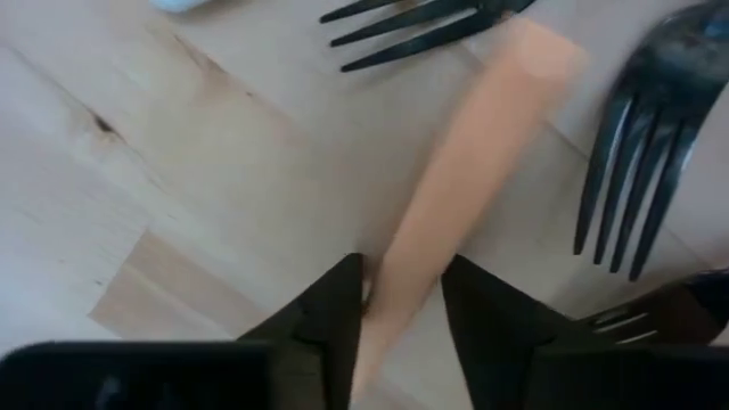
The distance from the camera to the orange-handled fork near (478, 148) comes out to 8.7 cm.
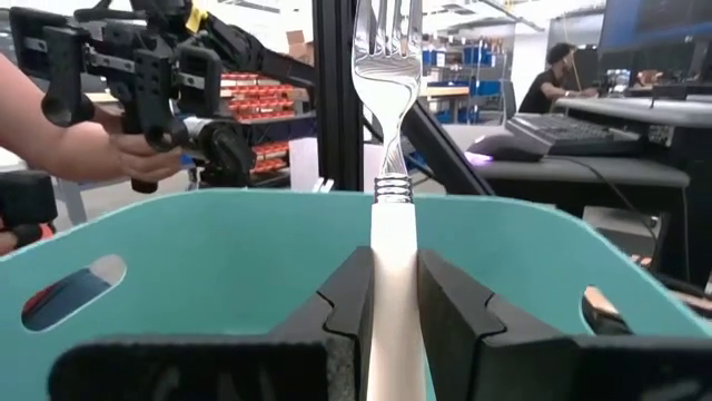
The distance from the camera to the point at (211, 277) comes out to 26.3 cm.
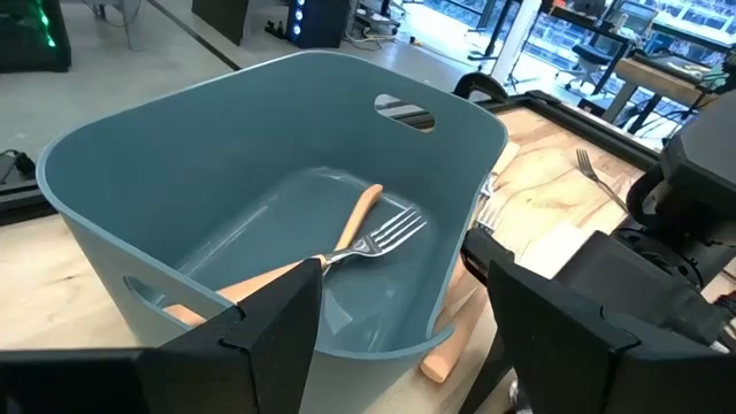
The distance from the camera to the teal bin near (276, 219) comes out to 31.2 cm.
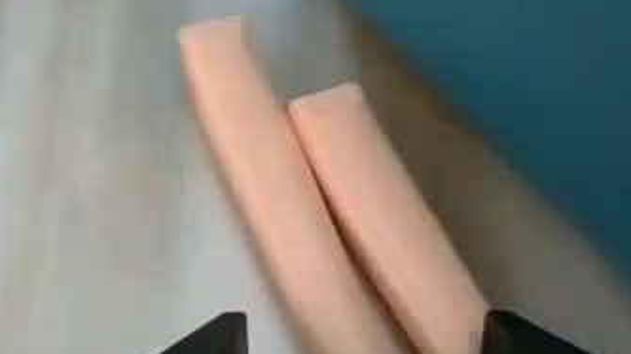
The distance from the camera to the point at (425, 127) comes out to 17.0 cm.
